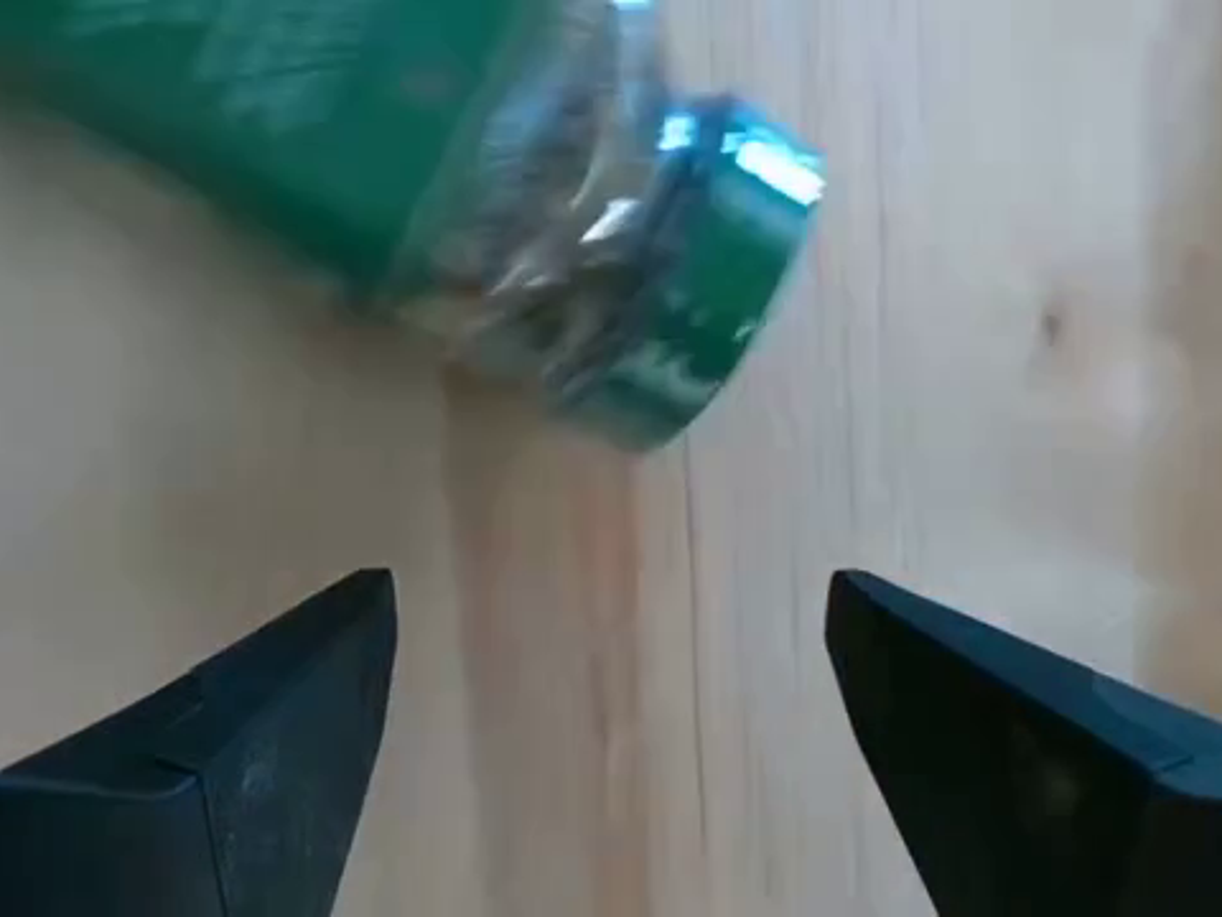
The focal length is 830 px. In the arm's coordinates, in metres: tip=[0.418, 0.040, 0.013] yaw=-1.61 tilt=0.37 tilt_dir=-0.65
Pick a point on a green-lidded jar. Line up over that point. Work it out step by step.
Green-lidded jar: at (553, 212)
Spot straight below the gripper: (571, 569)
Gap right in the picture ≈ -0.012 m
Gap up in the picture ≈ 0.048 m
Picture right, in the arm's axes = (cos(yaw), sin(yaw)) = (cos(-1.61), sin(-1.61)) = (-0.039, -0.999)
Picture up, in the arm's axes = (-sin(yaw), cos(yaw)) = (0.999, -0.039)
Move = gap right * picture right + gap up * picture up = -0.012 * (-0.039, -0.999) + 0.048 * (0.999, -0.039) = (0.048, 0.010) m
Goal = tip + move = (0.418, 0.040) + (0.048, 0.010) = (0.466, 0.050) m
Length of the move = sqrt(0.048^2 + 0.010^2) = 0.049 m
Lined up before moving (within 0.02 m)? 0.049 >= 0.02, so no
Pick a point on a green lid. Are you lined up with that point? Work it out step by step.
Green lid: at (757, 182)
Spot straight below the gripper: (571, 569)
Gap right in the picture ≈ 0.010 m
Gap up in the picture ≈ 0.051 m
Picture right, in the arm's axes = (cos(yaw), sin(yaw)) = (cos(-1.61), sin(-1.61)) = (-0.039, -0.999)
Picture up, in the arm's axes = (-sin(yaw), cos(yaw)) = (0.999, -0.039)
Move = gap right * picture right + gap up * picture up = 0.010 * (-0.039, -0.999) + 0.051 * (0.999, -0.039) = (0.051, -0.012) m
Goal = tip + move = (0.418, 0.040) + (0.051, -0.012) = (0.469, 0.028) m
Length of the move = sqrt(0.051^2 + (-0.012)^2) = 0.052 m
Lined up (within 0.02 m)? 0.052 >= 0.02, so no
